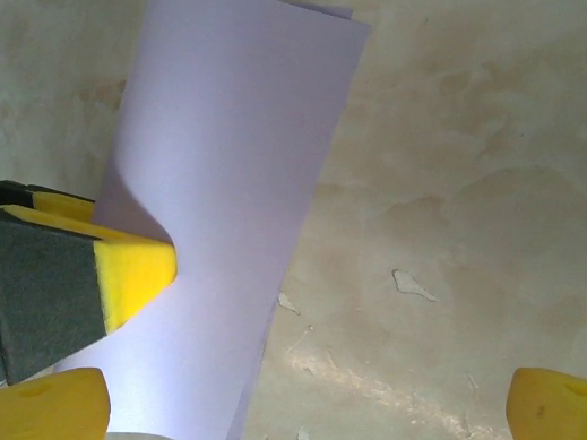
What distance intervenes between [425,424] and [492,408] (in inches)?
0.93

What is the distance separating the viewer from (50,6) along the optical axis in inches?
10.73

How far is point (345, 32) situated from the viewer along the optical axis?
6.36 inches

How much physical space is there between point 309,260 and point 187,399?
0.091 m

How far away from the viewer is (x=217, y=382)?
19.8 centimetres

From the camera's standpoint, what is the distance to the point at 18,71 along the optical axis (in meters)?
0.296

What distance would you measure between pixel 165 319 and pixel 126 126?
8.6cm

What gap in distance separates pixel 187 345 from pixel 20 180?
18.5cm

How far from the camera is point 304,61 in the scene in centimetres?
17.1

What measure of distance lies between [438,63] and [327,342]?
0.349 feet

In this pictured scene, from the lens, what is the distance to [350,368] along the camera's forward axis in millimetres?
164

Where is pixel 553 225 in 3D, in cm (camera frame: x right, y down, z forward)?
(7.5, 0.2, 12.6)

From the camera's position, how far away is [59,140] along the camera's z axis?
27.0 centimetres

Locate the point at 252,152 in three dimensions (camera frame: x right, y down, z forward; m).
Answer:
(-0.016, -0.027, 0.181)

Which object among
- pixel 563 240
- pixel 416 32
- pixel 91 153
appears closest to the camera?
pixel 563 240

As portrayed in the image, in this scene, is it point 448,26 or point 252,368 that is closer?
point 448,26

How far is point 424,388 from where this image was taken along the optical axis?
14.8cm

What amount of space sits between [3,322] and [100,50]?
16.0 centimetres

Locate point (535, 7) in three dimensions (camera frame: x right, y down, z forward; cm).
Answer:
(7.0, -6.2, 12.7)

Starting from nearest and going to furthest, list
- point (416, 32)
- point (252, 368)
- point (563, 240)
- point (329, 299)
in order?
point (563, 240) → point (416, 32) → point (329, 299) → point (252, 368)

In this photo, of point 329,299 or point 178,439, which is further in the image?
point 178,439

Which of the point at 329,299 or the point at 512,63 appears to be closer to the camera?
the point at 512,63

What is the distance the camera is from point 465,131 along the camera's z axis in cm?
13.9
